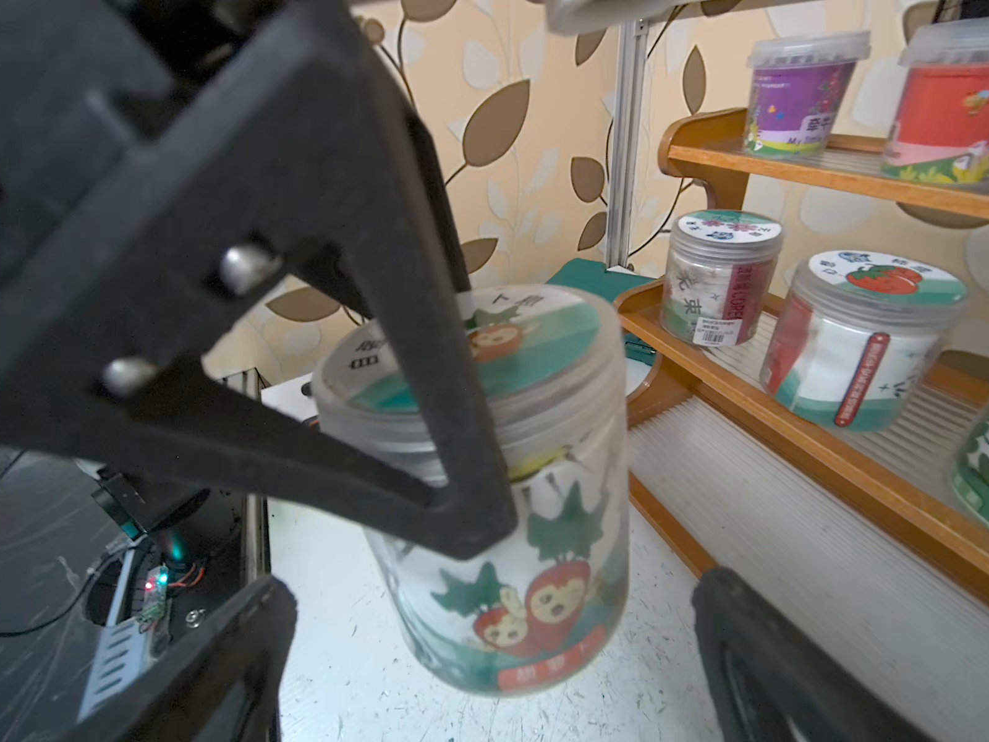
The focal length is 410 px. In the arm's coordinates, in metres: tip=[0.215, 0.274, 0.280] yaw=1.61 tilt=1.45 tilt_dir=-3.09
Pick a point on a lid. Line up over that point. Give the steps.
Lid: at (840, 47)
Going straight down, the gripper lands at: (488, 599)
Offset right in the image: about 0.229 m
Offset up in the image: about 0.264 m
Image right, in the arm's axes = (cos(yaw), sin(yaw)) = (cos(1.61), sin(1.61)) = (-0.039, 0.999)
Image up, in the arm's axes = (-sin(yaw), cos(yaw)) = (-0.999, -0.039)
Move = offset right * image right + offset up * image up = 0.229 * (-0.039, 0.999) + 0.264 * (-0.999, -0.039) = (-0.273, 0.218) m
Target = tip + move = (0.215, 0.274) + (-0.273, 0.218) = (-0.058, 0.492) m
Length of the move = sqrt((-0.273)^2 + 0.218^2) = 0.349 m
Lined up already (within 0.02 m)? 0.349 >= 0.02, so no
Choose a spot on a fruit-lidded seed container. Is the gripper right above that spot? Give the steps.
Fruit-lidded seed container: at (873, 307)
Going straight down, the gripper lands at: (488, 599)
Offset right in the image: about 0.213 m
Offset up in the image: about 0.159 m
Image right, in the arm's axes = (cos(yaw), sin(yaw)) = (cos(1.61), sin(1.61)) = (-0.039, 0.999)
Image up, in the arm's axes = (-sin(yaw), cos(yaw)) = (-0.999, -0.039)
Move = offset right * image right + offset up * image up = 0.213 * (-0.039, 0.999) + 0.159 * (-0.999, -0.039) = (-0.167, 0.207) m
Target = tip + move = (0.215, 0.274) + (-0.167, 0.207) = (0.048, 0.481) m
Length of the move = sqrt((-0.167)^2 + 0.207^2) = 0.266 m
Lined up (within 0.02 m)? 0.266 >= 0.02, so no
